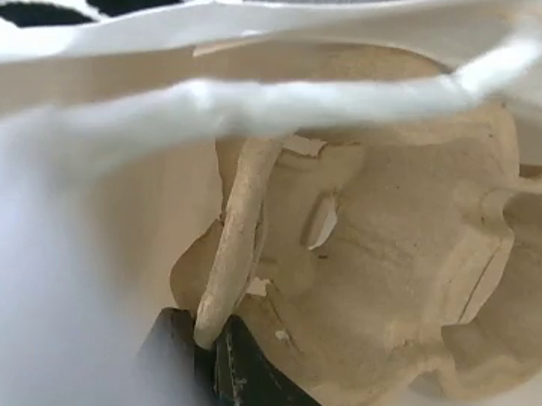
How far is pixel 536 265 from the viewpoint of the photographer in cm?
18.6

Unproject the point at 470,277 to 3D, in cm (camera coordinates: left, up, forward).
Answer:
(-6.0, -2.3, 18.2)

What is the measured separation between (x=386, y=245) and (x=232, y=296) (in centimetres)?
7.7

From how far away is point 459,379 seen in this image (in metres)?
0.187

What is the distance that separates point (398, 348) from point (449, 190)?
5.1 cm

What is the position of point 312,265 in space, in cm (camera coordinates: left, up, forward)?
(-1.3, -2.0, 19.3)

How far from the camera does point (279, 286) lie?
0.615ft

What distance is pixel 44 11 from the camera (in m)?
0.419

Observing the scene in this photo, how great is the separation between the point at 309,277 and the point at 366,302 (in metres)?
0.020

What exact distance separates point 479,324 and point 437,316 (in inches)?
0.55

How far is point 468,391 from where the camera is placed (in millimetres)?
188

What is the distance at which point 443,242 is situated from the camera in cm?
18.3

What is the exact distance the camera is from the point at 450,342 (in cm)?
18.8

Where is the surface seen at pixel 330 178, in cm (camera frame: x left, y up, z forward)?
(-1.7, 0.7, 18.0)

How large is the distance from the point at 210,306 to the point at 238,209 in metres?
0.021

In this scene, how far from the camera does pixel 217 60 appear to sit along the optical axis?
0.516 ft

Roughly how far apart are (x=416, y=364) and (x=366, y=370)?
1.6 centimetres

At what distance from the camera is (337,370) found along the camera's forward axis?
174 mm
